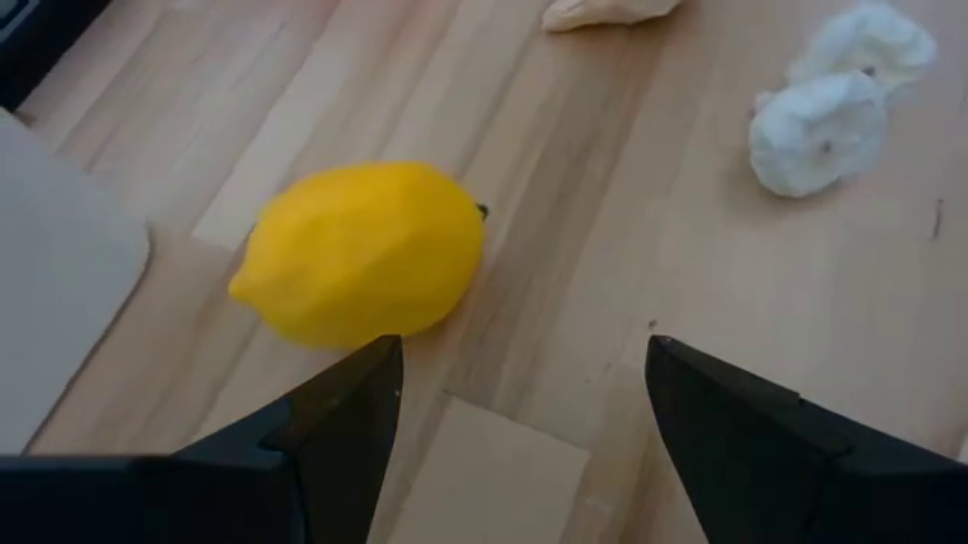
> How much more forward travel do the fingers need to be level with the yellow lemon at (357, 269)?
2.0 cm
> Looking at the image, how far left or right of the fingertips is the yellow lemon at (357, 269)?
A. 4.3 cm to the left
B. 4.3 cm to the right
A
